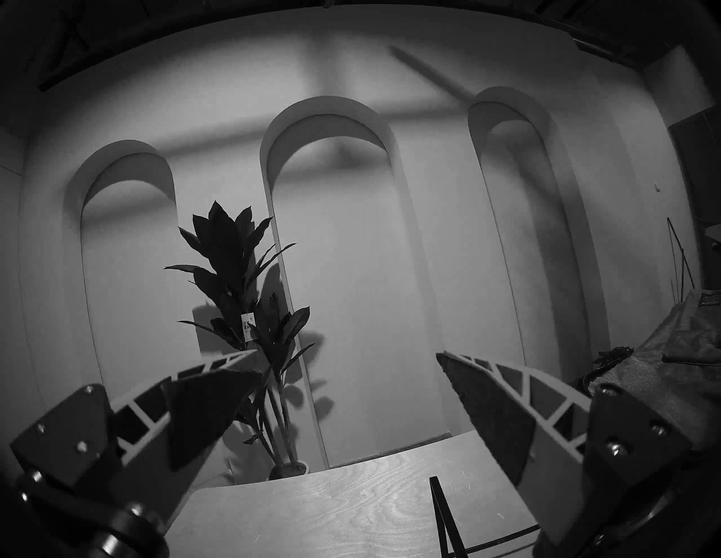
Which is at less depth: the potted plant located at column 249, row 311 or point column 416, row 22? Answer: The potted plant located at column 249, row 311
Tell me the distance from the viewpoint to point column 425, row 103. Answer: 160 centimetres
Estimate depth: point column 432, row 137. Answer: 159 centimetres
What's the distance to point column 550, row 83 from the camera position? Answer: 175 centimetres
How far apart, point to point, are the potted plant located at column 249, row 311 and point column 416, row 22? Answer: 223 centimetres
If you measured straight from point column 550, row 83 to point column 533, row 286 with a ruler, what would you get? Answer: 160 centimetres
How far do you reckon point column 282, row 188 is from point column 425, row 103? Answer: 104 centimetres
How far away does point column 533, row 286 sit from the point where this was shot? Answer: 181 centimetres
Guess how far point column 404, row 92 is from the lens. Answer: 159 centimetres
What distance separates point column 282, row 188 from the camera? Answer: 165 centimetres
